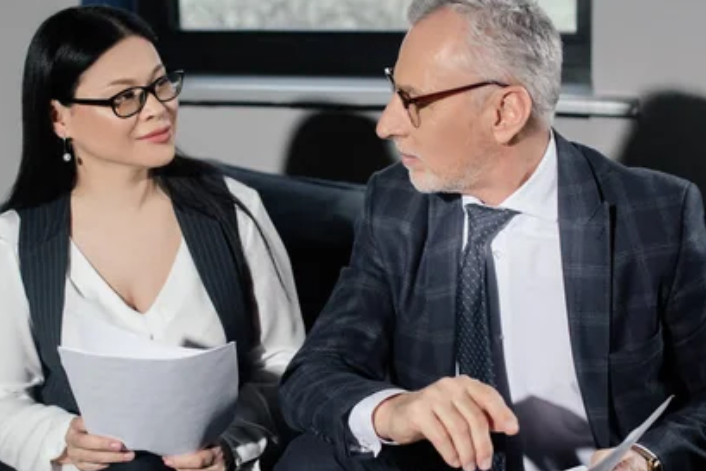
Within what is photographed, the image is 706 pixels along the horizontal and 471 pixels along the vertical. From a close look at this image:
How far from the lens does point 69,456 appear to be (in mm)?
1970

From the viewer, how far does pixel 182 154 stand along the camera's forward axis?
89.6 inches

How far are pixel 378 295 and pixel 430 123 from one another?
0.28m

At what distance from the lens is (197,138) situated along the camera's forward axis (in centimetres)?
308

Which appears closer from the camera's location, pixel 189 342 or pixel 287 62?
pixel 189 342

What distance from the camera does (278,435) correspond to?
212cm

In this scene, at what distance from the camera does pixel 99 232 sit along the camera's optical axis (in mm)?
2165

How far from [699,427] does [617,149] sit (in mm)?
990

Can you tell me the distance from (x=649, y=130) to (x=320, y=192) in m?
0.67

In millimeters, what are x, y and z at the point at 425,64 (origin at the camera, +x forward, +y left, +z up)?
(1925, -101, 239)

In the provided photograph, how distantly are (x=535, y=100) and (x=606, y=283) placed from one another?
0.28 meters

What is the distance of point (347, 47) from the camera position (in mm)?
3206

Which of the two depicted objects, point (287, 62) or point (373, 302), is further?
point (287, 62)

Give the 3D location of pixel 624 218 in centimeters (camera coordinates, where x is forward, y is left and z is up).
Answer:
(195, -38, 2)

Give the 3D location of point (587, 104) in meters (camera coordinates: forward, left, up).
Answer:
(2.67, -0.46, 0.25)

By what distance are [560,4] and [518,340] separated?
130cm

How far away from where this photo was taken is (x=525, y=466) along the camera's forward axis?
6.47ft

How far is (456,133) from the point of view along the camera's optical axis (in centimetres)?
194

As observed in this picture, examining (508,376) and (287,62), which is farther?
(287,62)

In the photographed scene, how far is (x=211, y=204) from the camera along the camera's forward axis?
7.15 feet

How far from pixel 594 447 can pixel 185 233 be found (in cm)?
71
